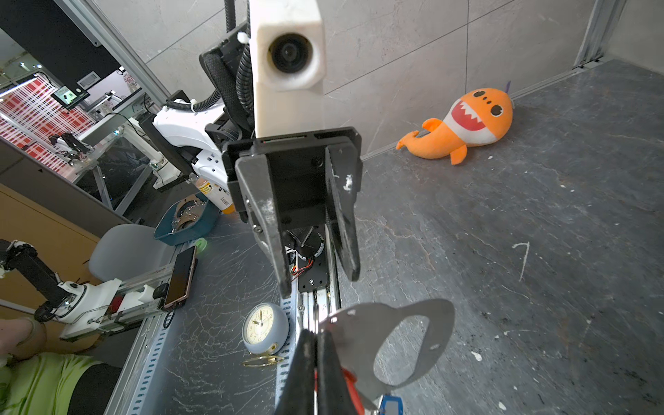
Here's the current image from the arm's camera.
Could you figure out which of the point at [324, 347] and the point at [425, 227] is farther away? The point at [425, 227].
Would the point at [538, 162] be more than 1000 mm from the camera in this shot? No.
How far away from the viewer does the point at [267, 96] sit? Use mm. 138 mm.
